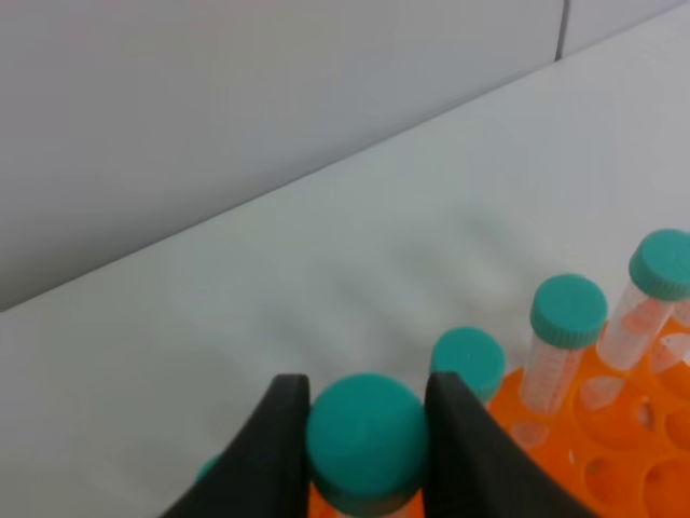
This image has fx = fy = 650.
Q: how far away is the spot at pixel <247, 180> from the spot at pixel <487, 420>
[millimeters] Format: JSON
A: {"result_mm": 313}
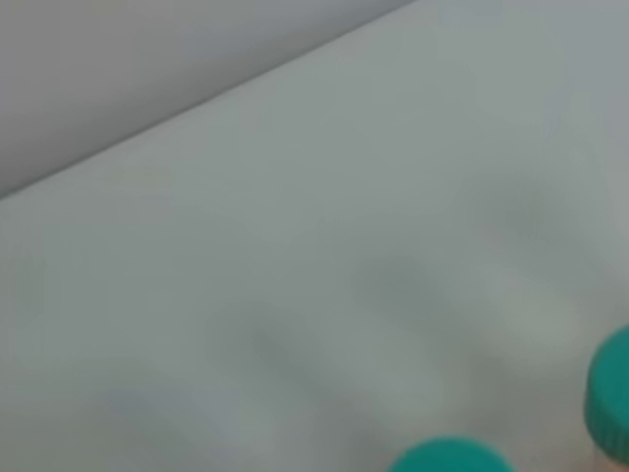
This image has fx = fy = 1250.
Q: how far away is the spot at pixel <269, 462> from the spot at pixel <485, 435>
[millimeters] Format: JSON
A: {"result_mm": 54}
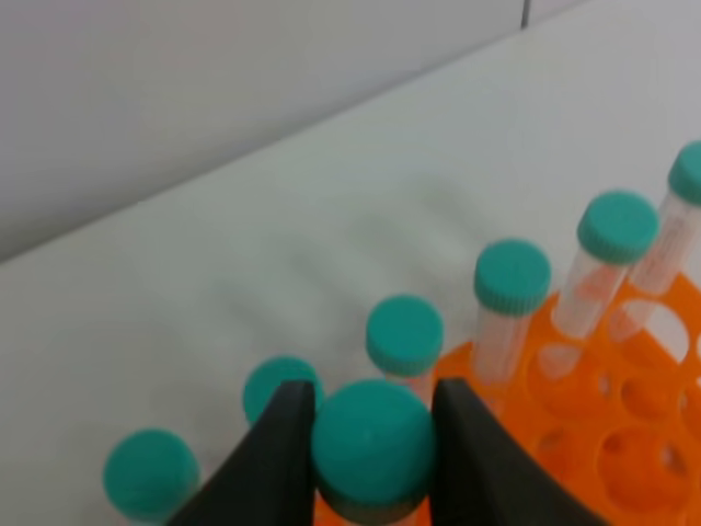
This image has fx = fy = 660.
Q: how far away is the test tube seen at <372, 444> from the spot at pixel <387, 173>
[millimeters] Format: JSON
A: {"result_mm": 273}
